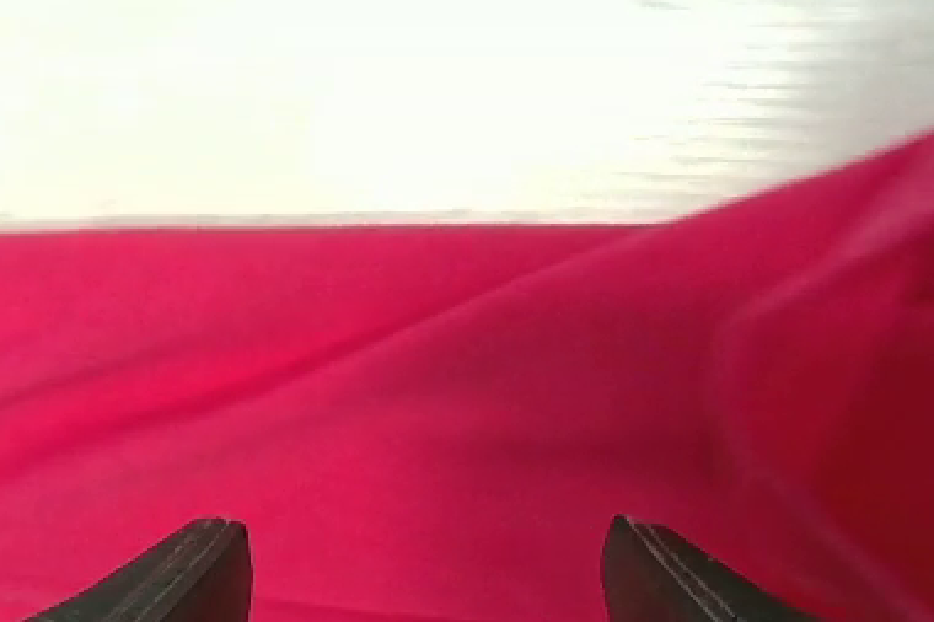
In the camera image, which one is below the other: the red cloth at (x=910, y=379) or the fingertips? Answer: the fingertips
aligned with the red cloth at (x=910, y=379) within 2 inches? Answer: no
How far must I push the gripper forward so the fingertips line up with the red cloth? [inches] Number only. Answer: 0.9
